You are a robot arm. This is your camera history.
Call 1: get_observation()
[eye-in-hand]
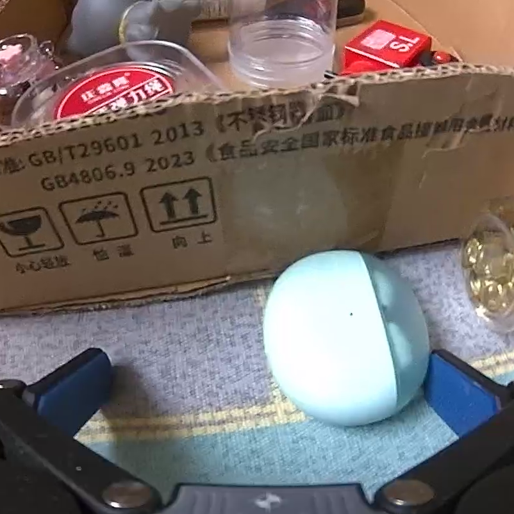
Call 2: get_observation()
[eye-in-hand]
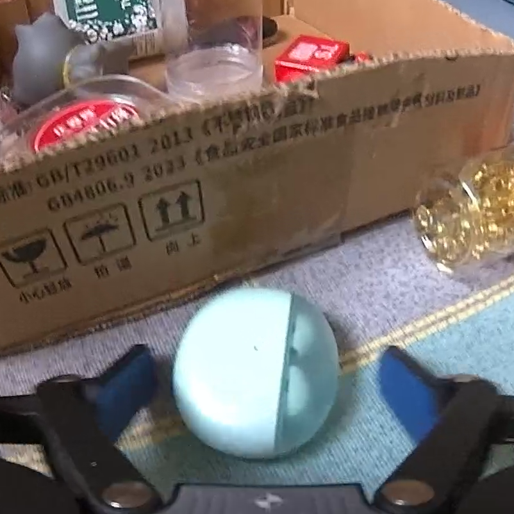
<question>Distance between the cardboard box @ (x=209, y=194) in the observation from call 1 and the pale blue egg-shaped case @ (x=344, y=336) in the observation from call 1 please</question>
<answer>5 cm</answer>
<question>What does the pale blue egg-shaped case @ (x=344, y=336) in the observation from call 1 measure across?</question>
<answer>5 cm</answer>
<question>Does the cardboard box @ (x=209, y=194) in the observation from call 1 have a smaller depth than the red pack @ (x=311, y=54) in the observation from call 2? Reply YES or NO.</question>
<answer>YES</answer>
